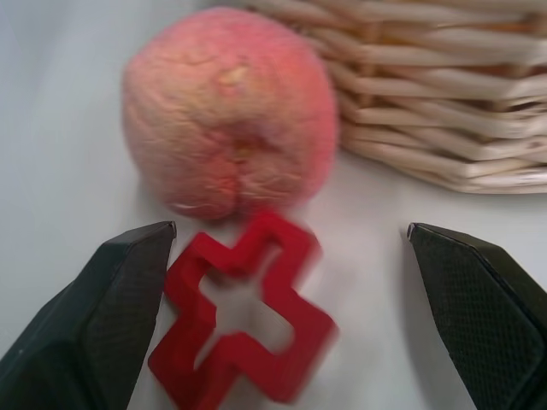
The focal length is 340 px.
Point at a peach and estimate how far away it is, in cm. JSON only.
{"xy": [231, 125], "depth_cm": 7.9}
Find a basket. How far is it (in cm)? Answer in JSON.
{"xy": [439, 80], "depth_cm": 9.0}
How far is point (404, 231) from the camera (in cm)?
10.9
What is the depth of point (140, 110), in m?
0.08
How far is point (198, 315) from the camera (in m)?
0.09
